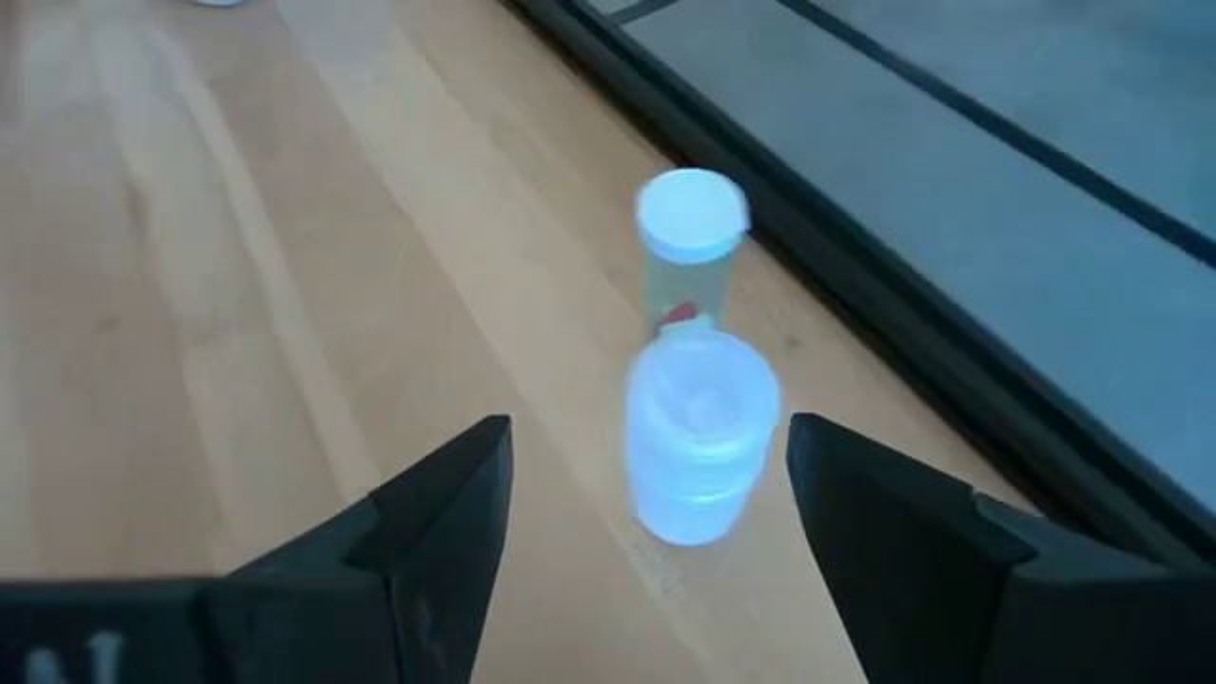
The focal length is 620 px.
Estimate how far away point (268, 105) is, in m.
0.288
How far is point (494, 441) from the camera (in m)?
0.092
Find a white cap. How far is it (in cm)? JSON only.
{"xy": [690, 202], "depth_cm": 15.2}
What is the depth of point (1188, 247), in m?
1.242
